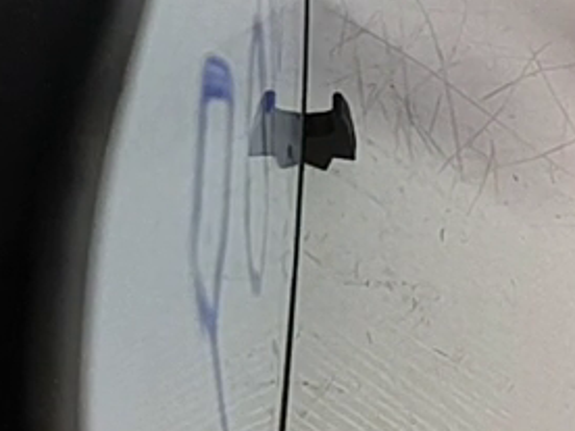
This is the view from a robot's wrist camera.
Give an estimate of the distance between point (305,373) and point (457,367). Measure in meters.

0.07 meters.

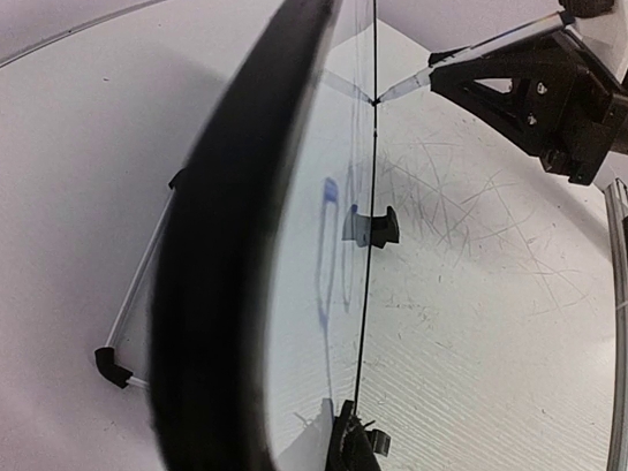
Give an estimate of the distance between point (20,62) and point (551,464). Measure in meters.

0.60 meters.

